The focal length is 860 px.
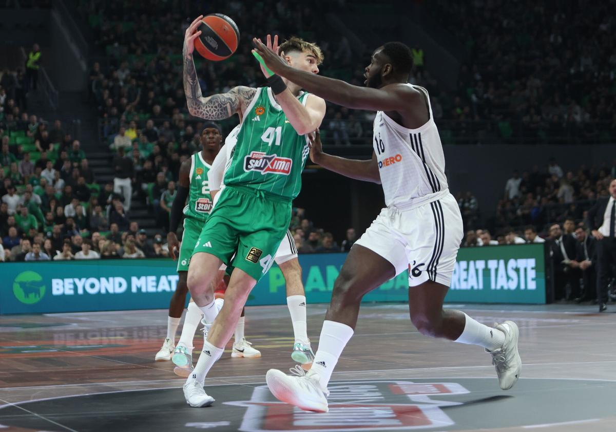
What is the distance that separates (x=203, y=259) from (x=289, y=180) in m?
0.90

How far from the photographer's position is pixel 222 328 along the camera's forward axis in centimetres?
559

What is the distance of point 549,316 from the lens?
13664 millimetres

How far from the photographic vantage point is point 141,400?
580cm

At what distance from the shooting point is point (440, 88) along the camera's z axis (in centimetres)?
3253

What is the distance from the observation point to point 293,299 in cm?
799

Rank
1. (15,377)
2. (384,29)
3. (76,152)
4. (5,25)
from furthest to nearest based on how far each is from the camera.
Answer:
(384,29)
(5,25)
(76,152)
(15,377)

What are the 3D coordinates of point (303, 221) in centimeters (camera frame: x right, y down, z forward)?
(-11, 14, 2169)

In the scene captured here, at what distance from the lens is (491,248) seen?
1759 cm

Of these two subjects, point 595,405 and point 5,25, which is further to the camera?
point 5,25

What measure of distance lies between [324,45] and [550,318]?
19472mm

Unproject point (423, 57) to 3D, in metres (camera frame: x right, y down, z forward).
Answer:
(4.50, -6.15, 33.41)

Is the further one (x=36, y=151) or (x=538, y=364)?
(x=36, y=151)

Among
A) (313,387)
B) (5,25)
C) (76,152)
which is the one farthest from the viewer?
(5,25)

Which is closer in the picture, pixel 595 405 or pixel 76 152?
pixel 595 405

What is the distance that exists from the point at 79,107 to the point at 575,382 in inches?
896

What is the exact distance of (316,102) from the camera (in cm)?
599

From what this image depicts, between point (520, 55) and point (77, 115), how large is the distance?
1667 centimetres

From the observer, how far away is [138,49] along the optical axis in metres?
27.4

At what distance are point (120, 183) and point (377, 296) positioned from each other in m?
7.27

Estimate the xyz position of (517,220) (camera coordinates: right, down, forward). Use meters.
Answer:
(5.82, 0.13, 23.84)

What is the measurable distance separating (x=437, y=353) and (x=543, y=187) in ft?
60.8

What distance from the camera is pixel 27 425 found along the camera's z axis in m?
4.89
